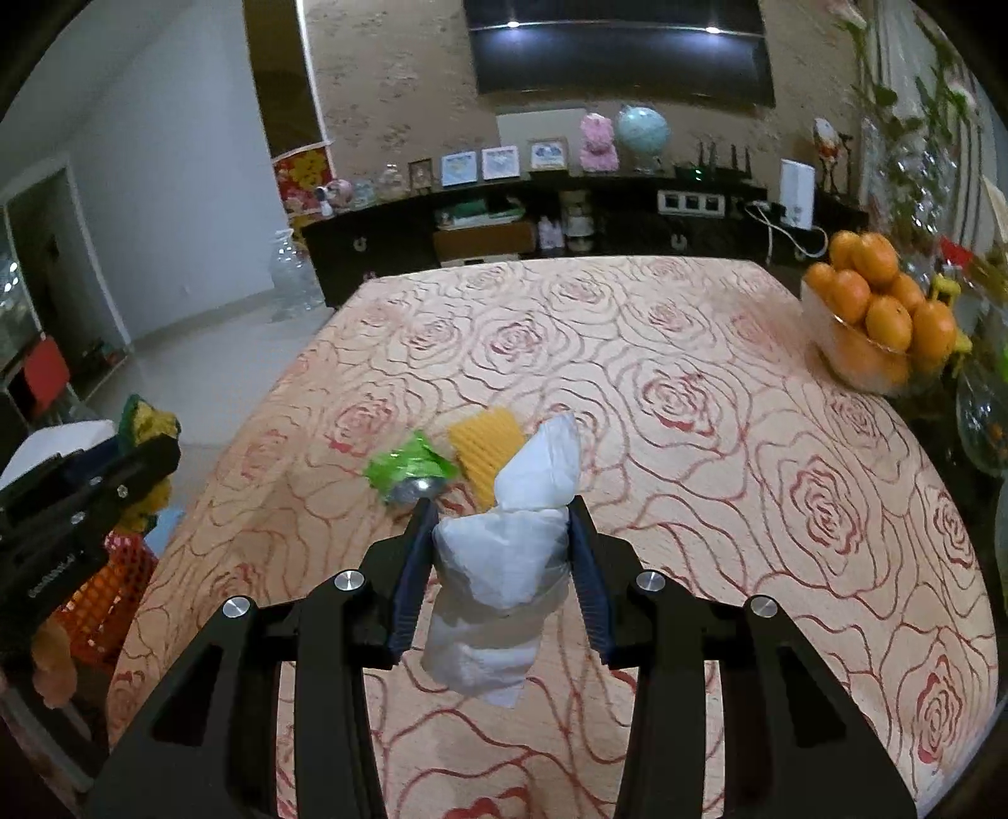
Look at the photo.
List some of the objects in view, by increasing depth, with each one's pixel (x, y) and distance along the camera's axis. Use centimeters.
1. green plastic wrapper: [417, 458], 24.4 cm
2. yellow sponge: [483, 443], 25.0 cm
3. globe: [642, 131], 97.8 cm
4. pink plush toy: [598, 153], 102.7 cm
5. clear plastic bottle: [297, 290], 166.0 cm

